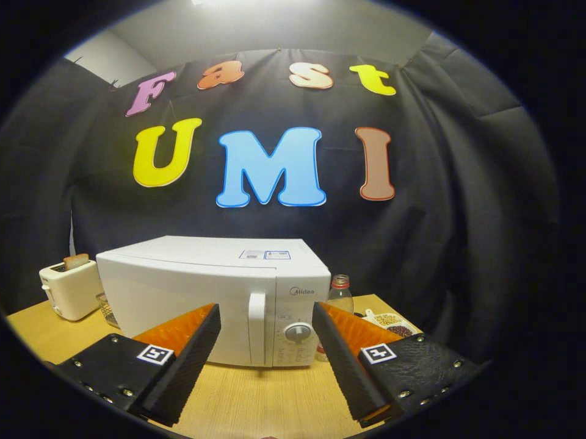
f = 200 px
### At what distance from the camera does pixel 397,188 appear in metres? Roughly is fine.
0.61 m

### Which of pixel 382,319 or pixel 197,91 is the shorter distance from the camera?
pixel 382,319

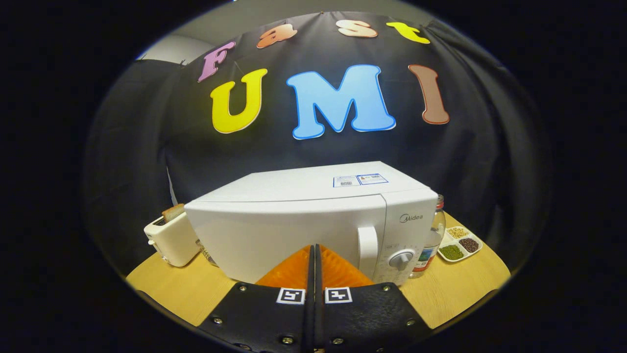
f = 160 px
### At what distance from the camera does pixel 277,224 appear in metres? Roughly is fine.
0.17 m

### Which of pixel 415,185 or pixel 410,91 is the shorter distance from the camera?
pixel 415,185

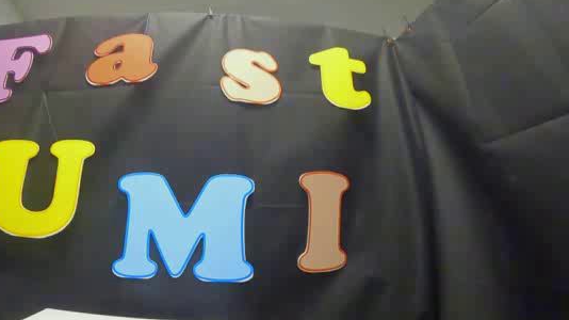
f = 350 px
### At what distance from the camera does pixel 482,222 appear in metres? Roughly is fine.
0.80 m

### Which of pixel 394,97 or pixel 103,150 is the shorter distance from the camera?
pixel 103,150

